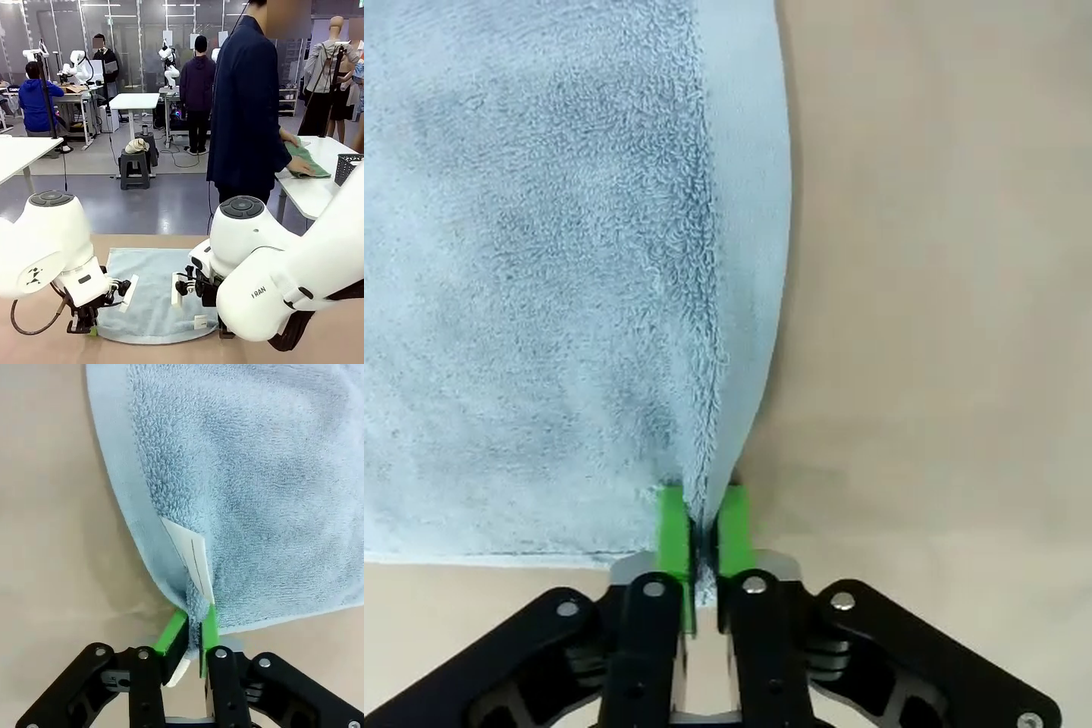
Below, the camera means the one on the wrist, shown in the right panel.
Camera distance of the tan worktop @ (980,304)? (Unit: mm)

about 130 millimeters

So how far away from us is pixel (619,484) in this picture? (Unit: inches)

about 6.0 inches

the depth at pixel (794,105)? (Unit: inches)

about 4.6 inches

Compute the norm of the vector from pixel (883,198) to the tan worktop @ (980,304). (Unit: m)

about 0.037 meters

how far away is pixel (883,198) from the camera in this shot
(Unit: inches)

about 4.8 inches

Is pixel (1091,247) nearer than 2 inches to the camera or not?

no

